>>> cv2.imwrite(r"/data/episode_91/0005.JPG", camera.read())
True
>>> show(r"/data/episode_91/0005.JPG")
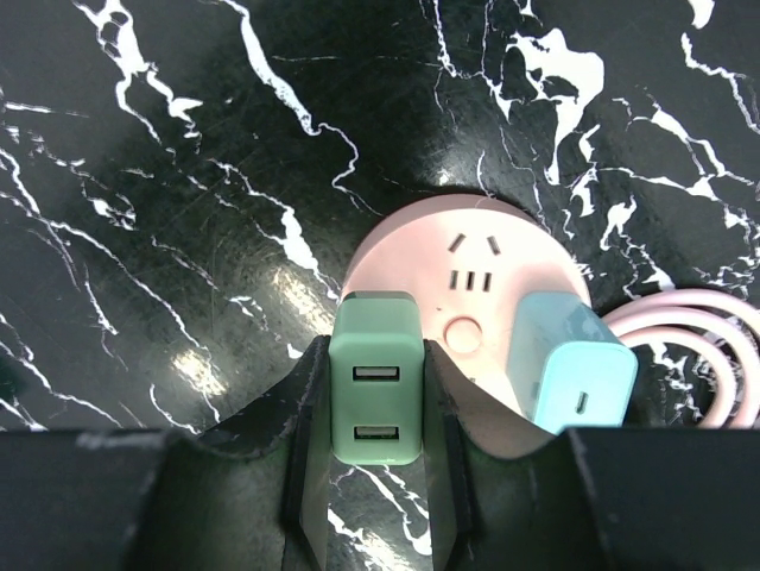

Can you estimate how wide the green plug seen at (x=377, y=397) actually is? 2.1 cm
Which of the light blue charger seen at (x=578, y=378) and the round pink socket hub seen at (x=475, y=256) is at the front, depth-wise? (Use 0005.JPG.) The light blue charger
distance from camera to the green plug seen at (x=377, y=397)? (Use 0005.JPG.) 12.2 cm
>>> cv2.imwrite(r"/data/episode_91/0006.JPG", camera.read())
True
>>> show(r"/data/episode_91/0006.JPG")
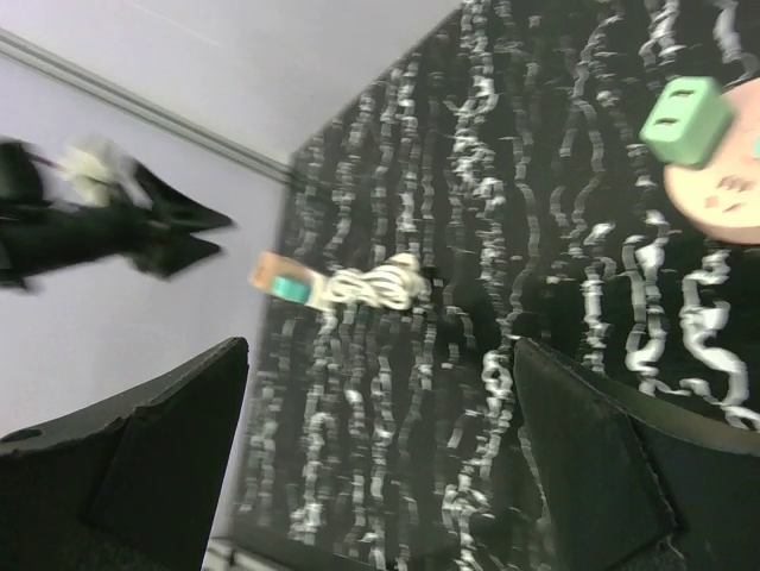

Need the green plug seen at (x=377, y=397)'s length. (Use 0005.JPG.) 4.9 cm
